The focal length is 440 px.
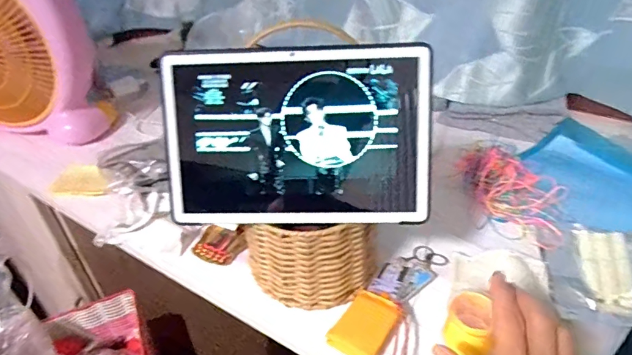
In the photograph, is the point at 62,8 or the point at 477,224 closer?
the point at 477,224

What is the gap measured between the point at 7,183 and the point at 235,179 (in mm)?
722

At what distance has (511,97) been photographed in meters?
0.720

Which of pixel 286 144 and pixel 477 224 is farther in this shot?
pixel 477 224

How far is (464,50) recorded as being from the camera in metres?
0.728

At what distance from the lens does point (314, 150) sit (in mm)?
394

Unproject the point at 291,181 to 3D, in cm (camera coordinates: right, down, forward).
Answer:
(-2.3, 0.4, 40.2)

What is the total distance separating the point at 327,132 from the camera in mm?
390

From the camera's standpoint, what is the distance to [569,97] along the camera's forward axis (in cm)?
73.9

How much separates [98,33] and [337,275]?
1.046 metres

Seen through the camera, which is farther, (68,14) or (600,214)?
(68,14)

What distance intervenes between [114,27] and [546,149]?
1.103 meters

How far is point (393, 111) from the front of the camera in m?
0.384

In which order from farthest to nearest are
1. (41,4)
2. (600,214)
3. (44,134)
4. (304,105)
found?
(44,134), (41,4), (600,214), (304,105)

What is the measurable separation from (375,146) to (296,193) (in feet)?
0.272

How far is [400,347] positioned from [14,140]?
786 millimetres

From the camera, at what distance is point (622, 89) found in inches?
27.74

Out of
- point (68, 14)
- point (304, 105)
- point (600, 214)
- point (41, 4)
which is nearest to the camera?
point (304, 105)

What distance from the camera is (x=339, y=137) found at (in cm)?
39.1

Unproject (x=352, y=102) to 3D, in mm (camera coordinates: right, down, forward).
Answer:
(32, -66, 385)

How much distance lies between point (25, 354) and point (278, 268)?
0.479 metres

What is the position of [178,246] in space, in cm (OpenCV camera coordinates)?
(-17.2, 8.6, 54.9)

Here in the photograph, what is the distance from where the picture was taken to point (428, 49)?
37.3 cm
